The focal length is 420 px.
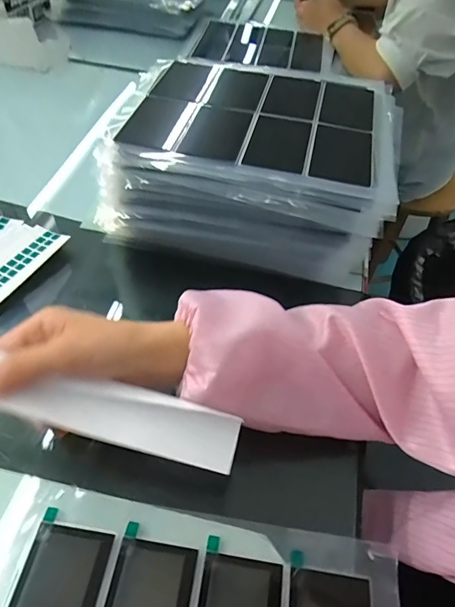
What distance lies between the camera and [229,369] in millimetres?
277

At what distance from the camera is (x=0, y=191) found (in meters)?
0.954

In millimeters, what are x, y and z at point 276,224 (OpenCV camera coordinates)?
(45, -72, 386)

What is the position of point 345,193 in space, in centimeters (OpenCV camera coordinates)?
(9.7, -9.0, 34.7)

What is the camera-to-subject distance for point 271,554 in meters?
0.290

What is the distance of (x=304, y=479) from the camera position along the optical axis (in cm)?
35.3

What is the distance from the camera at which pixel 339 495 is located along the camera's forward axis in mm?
346

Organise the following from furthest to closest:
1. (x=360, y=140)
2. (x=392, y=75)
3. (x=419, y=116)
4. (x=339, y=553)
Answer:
(x=419, y=116) > (x=392, y=75) > (x=360, y=140) > (x=339, y=553)

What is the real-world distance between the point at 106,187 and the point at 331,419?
0.930ft

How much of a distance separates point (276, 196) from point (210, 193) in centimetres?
6.0

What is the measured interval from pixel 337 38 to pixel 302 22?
160mm

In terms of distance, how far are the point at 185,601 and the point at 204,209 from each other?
0.301 m

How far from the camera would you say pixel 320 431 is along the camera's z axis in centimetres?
31.4

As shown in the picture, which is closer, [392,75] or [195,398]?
[195,398]

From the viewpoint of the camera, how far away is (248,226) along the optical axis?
0.395m

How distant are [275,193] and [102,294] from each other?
25.1 cm

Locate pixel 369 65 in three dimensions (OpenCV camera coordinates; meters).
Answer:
(0.261, -0.436, 0.773)

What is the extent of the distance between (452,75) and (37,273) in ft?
2.580

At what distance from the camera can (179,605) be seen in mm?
270

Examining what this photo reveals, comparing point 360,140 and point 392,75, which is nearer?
point 360,140

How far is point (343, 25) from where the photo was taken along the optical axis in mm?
854

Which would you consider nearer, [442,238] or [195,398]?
[195,398]

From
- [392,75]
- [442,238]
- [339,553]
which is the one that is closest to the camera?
[339,553]
